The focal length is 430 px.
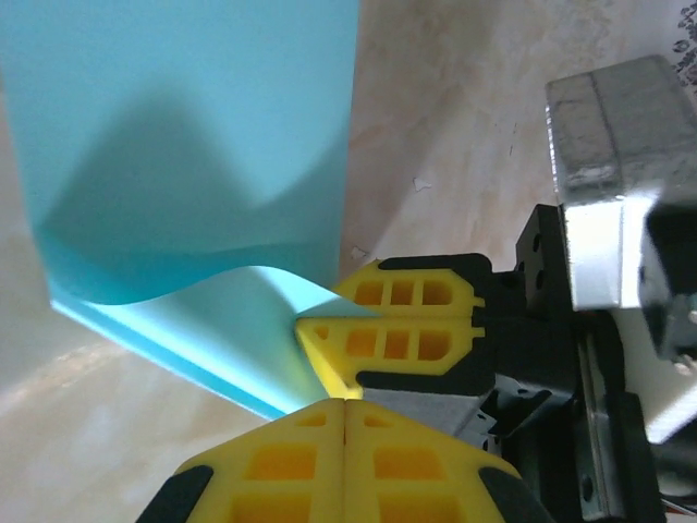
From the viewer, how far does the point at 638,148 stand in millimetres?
74

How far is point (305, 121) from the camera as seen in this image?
0.143 metres

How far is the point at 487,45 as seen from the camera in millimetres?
229

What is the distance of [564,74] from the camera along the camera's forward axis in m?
0.336

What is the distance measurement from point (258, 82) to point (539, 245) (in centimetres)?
10.4

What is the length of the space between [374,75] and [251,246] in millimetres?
84

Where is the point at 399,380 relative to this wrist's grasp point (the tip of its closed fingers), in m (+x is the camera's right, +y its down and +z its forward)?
(0.016, -0.001, 0.029)

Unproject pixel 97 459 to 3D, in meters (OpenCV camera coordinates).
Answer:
(-0.065, 0.052, 0.113)

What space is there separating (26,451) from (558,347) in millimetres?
137

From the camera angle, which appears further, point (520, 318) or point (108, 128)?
point (520, 318)

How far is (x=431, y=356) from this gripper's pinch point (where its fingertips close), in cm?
4.7

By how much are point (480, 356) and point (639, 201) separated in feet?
0.204

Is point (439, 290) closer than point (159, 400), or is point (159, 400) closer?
point (159, 400)

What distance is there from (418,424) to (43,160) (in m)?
0.094

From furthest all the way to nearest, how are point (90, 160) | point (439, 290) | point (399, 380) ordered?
point (439, 290), point (399, 380), point (90, 160)

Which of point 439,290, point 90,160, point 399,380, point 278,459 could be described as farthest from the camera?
point 439,290

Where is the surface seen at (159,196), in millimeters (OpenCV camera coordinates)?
(-47, -18, 111)

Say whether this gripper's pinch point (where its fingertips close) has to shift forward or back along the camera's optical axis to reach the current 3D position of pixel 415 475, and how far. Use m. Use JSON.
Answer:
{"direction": "back", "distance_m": 0.020}

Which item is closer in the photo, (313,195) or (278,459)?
(278,459)

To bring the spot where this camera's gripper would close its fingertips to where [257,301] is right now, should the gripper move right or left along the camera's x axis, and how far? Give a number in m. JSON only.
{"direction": "left", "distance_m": 0.027}

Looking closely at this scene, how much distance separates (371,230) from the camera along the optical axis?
0.184 meters

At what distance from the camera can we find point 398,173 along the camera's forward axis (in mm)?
191

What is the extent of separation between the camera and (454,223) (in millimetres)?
243

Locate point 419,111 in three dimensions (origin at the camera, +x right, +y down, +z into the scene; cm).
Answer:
(3.6, -6.9, 19.3)

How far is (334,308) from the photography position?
143 millimetres

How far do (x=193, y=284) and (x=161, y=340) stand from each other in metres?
0.016

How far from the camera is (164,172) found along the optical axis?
111 millimetres
